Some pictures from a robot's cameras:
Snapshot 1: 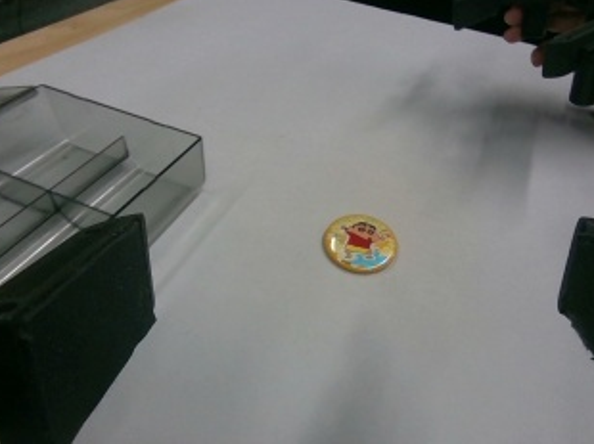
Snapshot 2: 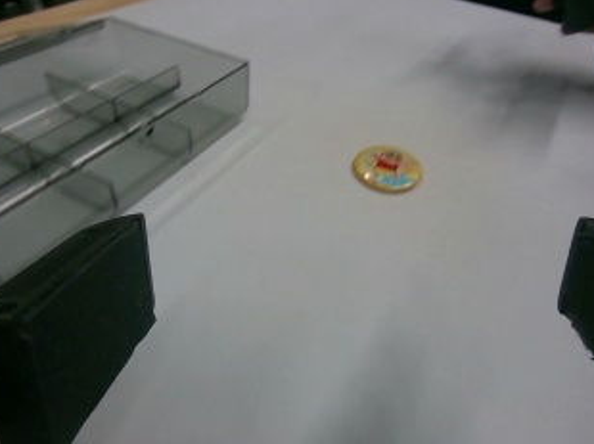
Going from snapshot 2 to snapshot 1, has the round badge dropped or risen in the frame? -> Dropped.
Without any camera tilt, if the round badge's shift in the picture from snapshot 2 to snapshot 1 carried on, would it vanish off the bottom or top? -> Bottom.
